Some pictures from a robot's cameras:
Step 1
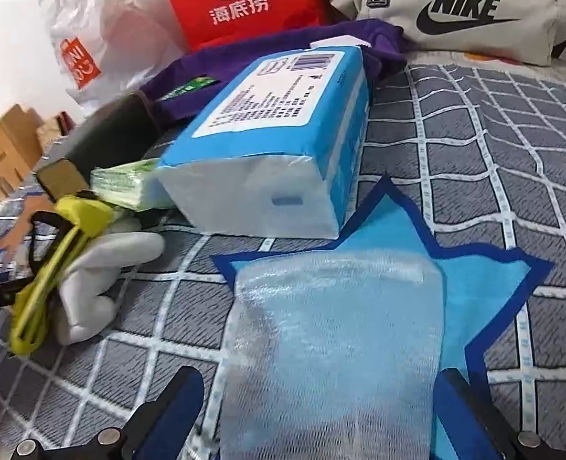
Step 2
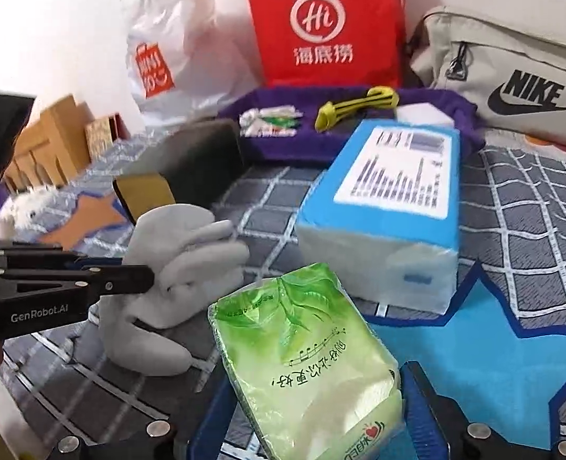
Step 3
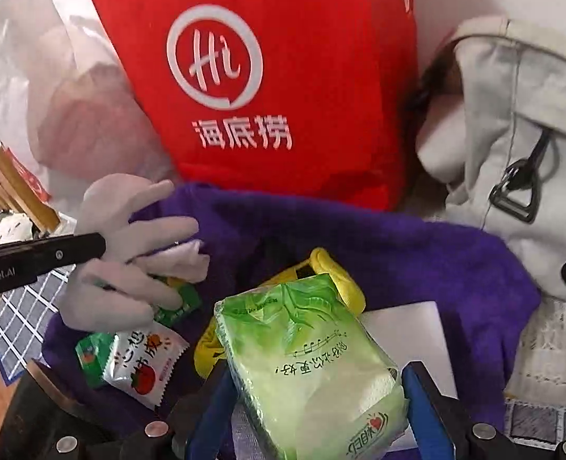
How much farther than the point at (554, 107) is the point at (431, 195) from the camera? 148 millimeters
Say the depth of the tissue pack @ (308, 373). 96 millimeters
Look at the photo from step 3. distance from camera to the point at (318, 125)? 210 millimeters
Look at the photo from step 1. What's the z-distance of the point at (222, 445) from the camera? 105 millimeters
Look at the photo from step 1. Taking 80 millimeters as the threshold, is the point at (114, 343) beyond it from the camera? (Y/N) Y
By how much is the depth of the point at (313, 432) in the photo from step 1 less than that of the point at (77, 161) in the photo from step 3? 188 millimeters
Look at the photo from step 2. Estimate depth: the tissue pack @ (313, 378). 92 millimeters
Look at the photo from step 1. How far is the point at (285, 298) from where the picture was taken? 142 millimeters
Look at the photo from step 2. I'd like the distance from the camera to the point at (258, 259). 236 millimeters
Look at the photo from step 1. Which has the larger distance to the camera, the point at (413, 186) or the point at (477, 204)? the point at (413, 186)
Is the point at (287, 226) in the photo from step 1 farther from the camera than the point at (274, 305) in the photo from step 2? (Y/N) Y
